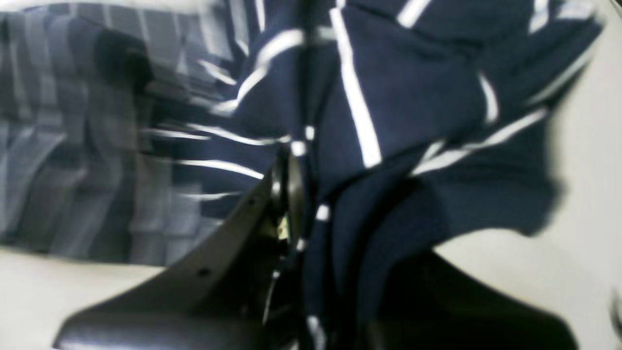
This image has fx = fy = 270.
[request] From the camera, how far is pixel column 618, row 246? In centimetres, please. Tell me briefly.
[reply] I'd estimate 29.7 centimetres.
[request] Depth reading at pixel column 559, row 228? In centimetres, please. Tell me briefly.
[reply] Approximately 28.8 centimetres.
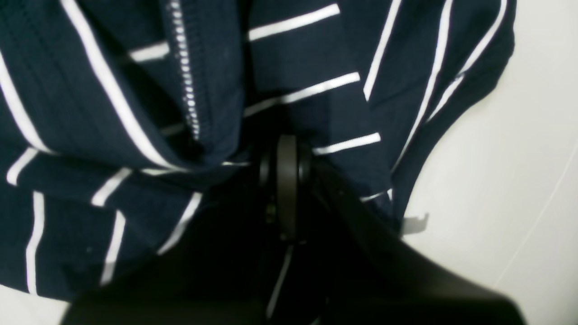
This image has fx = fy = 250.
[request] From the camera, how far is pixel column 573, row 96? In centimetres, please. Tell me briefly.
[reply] I'd estimate 13.3 centimetres.
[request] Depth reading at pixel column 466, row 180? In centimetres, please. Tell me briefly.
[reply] Approximately 15.2 centimetres.
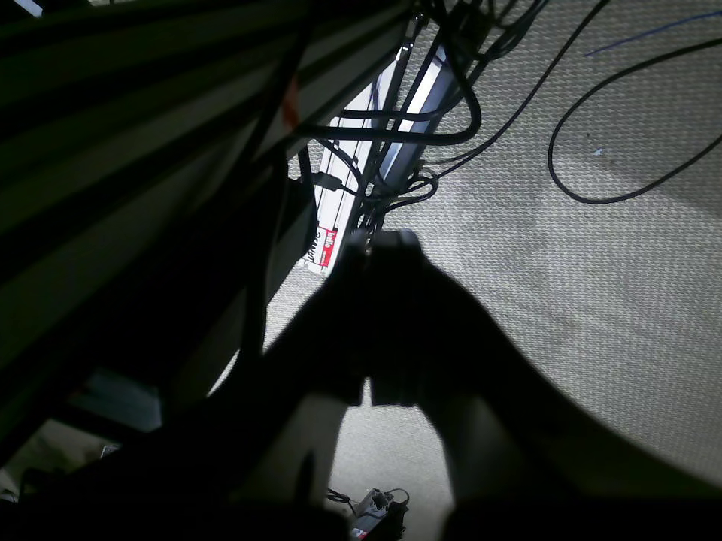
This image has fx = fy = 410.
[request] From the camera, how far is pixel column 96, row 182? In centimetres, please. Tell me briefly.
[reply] I'd estimate 11.2 centimetres.
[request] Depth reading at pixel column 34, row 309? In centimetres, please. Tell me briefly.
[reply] Approximately 10.2 centimetres.
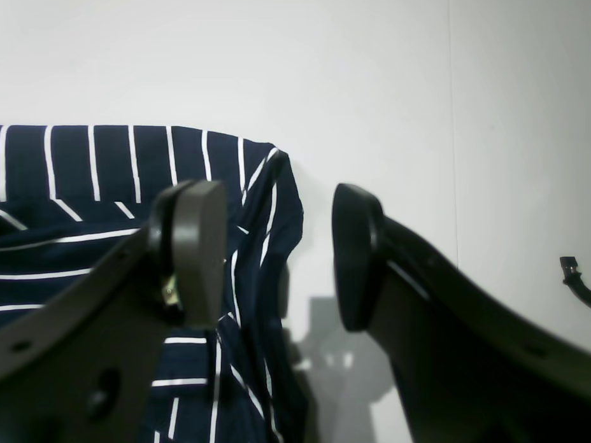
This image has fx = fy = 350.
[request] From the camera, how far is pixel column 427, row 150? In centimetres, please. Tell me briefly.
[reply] I'd estimate 33.1 centimetres.
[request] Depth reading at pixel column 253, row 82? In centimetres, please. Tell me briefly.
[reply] Approximately 29.2 centimetres.
